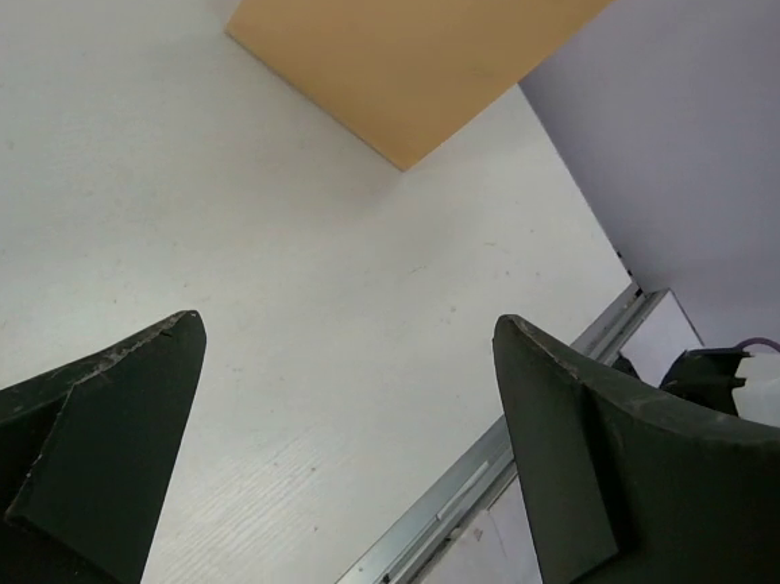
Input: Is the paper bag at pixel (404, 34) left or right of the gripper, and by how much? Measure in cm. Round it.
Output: right: 3 cm
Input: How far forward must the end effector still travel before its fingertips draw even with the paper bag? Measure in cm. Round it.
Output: 31 cm
